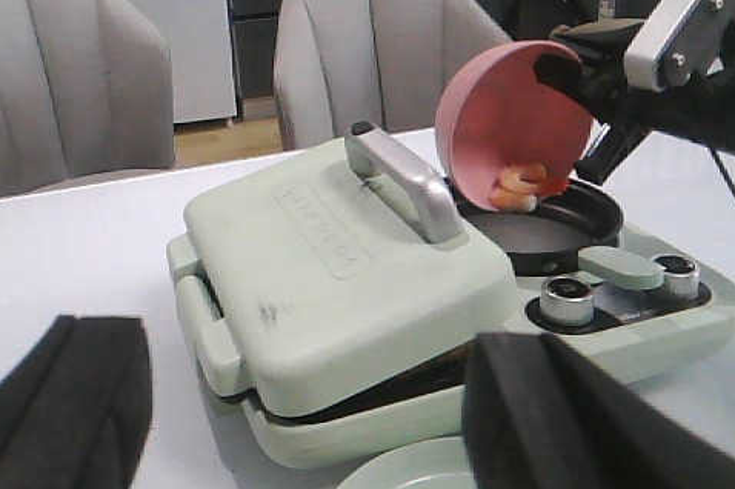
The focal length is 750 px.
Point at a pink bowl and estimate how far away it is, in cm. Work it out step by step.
Position in the image: (500, 119)
Opposite edges: (439, 153), (566, 95)
Size in the image = sqrt((566 - 439)^2 + (153 - 95)^2) = 140 px
Physical size ≈ 11.2 cm
Distance = focal length * physical size / size in the image = 750 * 11.2 / 140 = 60.0 cm
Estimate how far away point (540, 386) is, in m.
0.098
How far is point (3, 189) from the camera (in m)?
1.630
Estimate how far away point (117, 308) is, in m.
0.656
